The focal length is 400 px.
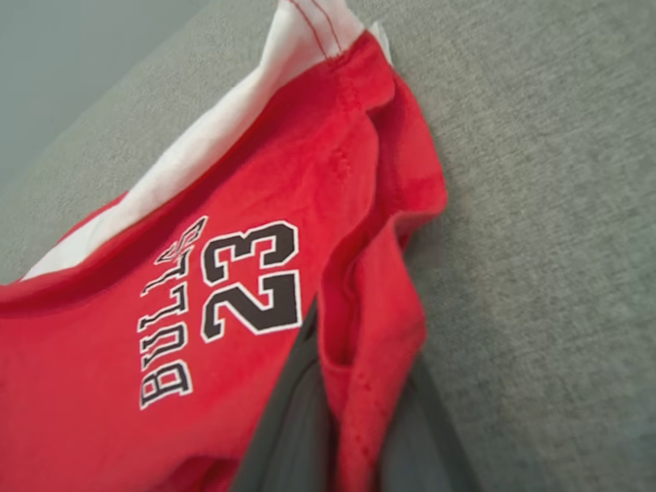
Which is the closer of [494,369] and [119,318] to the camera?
[494,369]

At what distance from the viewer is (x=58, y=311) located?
154 millimetres

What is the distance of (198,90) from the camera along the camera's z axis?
0.667ft

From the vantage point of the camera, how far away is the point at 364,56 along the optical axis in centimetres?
11.7

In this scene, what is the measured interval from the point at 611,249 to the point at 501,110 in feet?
0.15

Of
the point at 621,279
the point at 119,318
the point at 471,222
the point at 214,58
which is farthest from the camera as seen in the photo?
the point at 214,58

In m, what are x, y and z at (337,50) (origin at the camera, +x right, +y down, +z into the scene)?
(0.003, -0.057, 0.118)

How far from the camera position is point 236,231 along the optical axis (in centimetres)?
11.7

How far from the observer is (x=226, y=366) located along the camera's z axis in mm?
105

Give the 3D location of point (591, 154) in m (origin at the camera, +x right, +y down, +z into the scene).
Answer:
(0.061, -0.021, 0.090)

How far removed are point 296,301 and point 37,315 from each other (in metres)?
0.12

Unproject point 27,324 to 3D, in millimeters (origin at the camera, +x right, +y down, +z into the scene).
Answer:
(-119, 31, 159)

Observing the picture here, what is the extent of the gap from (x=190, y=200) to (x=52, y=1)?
0.60 meters

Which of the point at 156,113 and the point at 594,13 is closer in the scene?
the point at 594,13

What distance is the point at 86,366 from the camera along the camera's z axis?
0.13 m

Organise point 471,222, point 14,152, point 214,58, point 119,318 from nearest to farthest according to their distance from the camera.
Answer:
1. point 471,222
2. point 119,318
3. point 214,58
4. point 14,152

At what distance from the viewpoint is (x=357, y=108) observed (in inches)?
4.50

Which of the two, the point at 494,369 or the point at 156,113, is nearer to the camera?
the point at 494,369

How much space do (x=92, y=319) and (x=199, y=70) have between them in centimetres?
13.9

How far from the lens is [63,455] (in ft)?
0.40

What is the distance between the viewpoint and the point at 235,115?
0.12 meters

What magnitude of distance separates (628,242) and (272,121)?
9.8 cm
